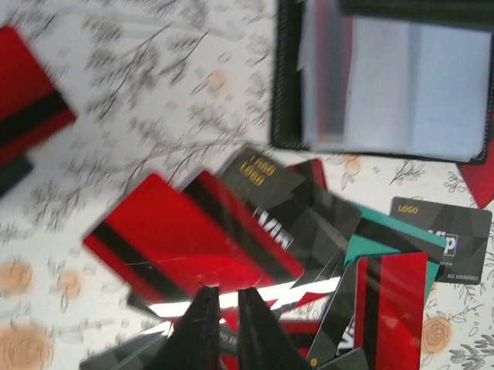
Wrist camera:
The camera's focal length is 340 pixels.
> Packing a shelf left to right in the order shown in the photo, does the black Vip card at (459,223) go in before or after the large red card at (168,248)?
After.
> If the large red card at (168,248) were shoved to the right across the picture, would it head toward the edge or the middle?
The middle.
> In the picture, is moving to the black Vip card at (459,223) from the centre a move towards or away from the left edge?
Away from.
